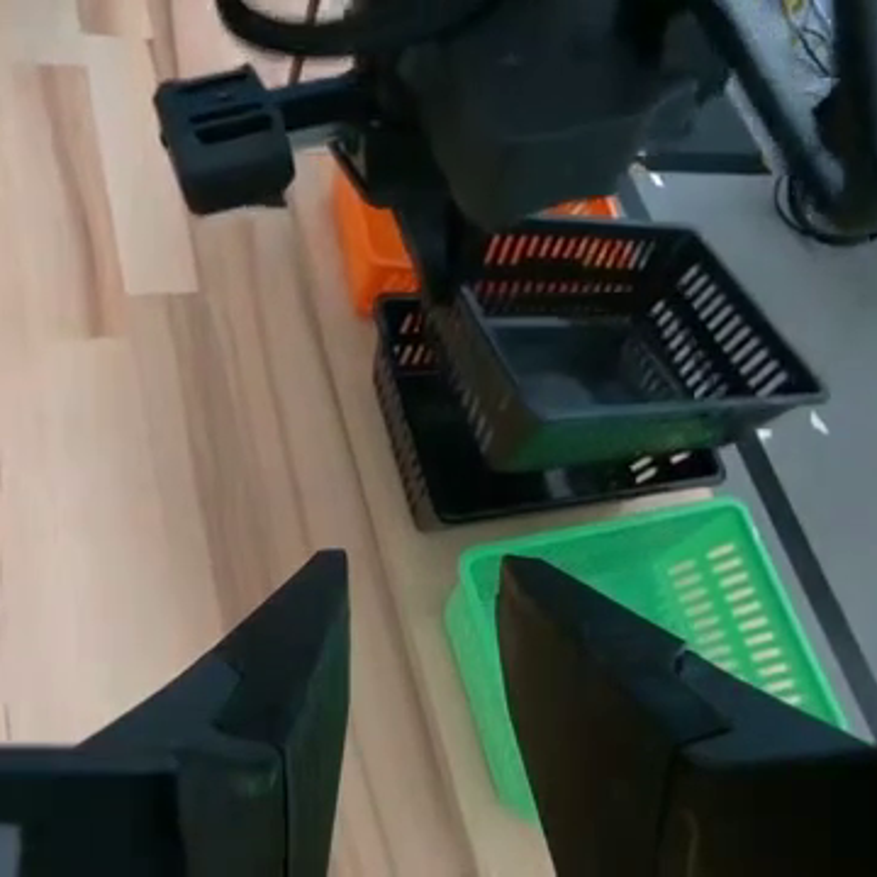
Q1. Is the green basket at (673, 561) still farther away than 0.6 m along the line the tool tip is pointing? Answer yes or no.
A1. no

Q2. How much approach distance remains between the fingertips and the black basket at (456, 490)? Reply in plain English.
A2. In the pointing direction, the distance still to close between the jaws and the black basket at (456, 490) is 9.8 in.

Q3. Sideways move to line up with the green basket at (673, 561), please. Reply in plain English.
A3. The lateral move that lines the hand up with the green basket at (673, 561) is 5.6 in to the right.

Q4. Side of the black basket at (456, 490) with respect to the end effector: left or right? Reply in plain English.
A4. The black basket at (456, 490) lies to the gripper's right.

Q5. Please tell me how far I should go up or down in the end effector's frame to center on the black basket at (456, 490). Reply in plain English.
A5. The up/down move of the end effector in its own frame that lines it up with the black basket at (456, 490) is 3.8 in down.

